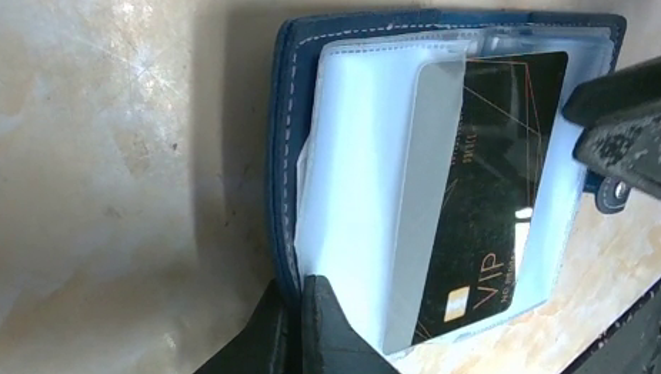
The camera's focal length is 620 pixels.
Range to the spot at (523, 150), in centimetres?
18.3 centimeters.
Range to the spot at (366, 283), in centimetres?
15.9 centimeters.
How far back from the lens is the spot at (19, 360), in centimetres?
11.1 centimeters.
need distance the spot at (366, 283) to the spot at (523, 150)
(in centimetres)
6.4 centimeters.
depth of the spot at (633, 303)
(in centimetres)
35.0 centimeters.
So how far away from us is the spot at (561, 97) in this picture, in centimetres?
18.9 centimeters.
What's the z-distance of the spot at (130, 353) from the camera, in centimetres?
12.8 centimeters.
